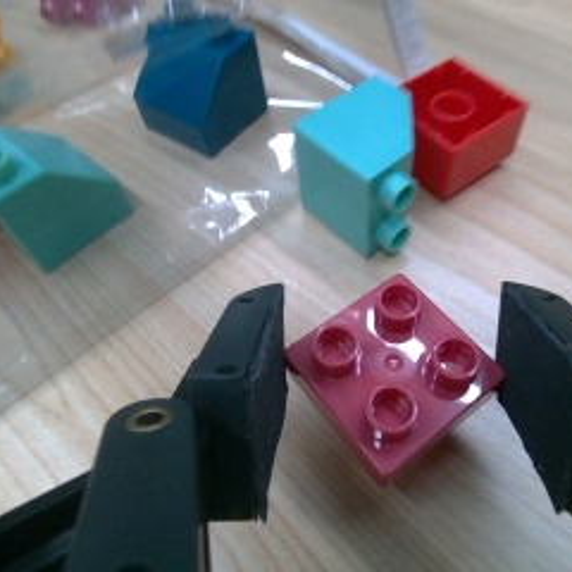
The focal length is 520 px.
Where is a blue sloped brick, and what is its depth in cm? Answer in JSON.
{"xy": [203, 82], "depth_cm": 15.7}
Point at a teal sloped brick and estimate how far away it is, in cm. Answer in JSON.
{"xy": [34, 194], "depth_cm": 13.0}
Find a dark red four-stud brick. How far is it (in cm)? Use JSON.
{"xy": [392, 368], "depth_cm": 8.8}
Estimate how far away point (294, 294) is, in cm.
14.2
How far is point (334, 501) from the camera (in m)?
0.11
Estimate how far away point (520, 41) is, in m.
0.21
